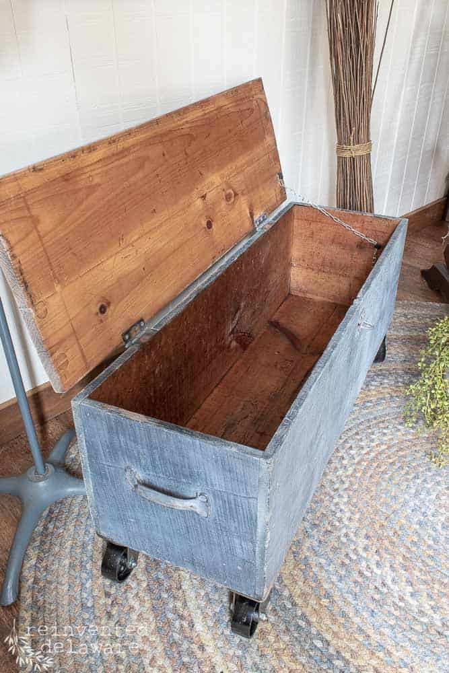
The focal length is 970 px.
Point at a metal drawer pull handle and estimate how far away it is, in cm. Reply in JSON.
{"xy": [168, 499], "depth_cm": 165.5}
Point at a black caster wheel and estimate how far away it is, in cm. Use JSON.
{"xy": [246, 615], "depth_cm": 179.7}
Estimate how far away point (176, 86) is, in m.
2.30
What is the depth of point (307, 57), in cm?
268.6
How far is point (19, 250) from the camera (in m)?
1.64
